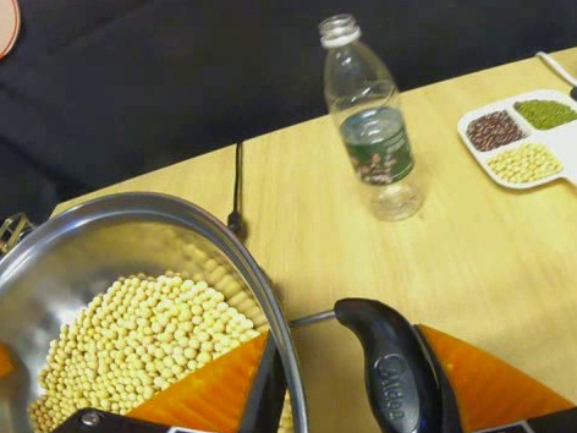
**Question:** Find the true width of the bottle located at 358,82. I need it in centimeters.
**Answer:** 5.1 cm

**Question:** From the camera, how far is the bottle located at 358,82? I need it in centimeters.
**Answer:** 28.9 cm

